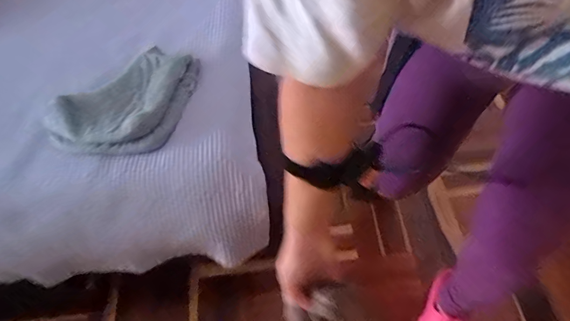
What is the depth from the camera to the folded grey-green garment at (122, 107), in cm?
85.1
